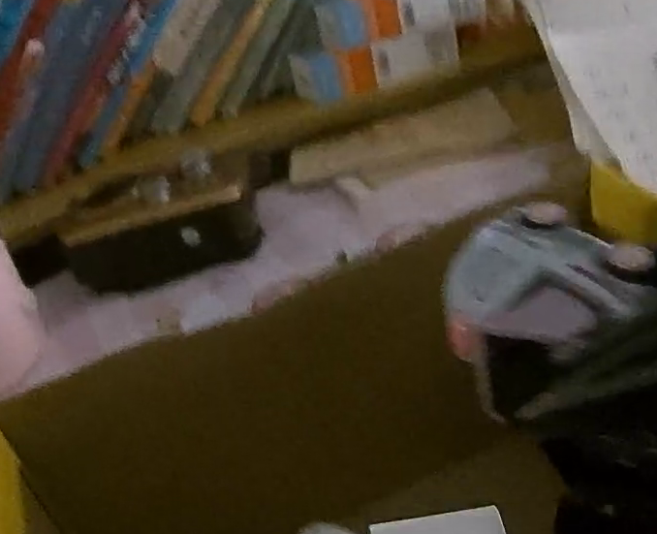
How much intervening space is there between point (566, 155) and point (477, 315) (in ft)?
1.282

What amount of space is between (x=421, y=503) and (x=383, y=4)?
45.6 centimetres

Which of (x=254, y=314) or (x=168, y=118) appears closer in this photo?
(x=254, y=314)

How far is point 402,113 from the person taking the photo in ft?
2.059

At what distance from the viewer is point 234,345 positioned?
0.758 feet

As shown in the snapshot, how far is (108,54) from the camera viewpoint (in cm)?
58.0

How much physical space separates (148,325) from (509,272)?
318mm

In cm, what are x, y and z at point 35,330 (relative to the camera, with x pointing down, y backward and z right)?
(3.5, -44.3, -19.1)

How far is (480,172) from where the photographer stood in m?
0.527

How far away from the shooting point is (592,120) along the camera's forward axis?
0.474m

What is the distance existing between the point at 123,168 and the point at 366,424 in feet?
1.341

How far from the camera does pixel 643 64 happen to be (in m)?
0.490

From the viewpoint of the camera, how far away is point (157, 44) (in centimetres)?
59.3

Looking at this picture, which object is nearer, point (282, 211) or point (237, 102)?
point (282, 211)

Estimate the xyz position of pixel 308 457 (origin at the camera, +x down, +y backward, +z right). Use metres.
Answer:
(0.070, -0.263, -0.008)

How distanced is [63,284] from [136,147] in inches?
6.09

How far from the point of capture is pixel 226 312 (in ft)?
1.451

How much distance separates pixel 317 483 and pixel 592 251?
150 millimetres

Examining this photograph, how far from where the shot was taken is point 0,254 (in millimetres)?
419

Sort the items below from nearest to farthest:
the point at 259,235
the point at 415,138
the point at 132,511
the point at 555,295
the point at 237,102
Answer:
the point at 555,295, the point at 132,511, the point at 259,235, the point at 415,138, the point at 237,102

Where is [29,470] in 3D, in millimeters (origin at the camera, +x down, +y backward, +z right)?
(63, -220, -101)

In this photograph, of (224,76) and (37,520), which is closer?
(37,520)

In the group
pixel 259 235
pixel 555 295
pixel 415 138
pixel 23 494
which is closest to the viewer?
pixel 555 295
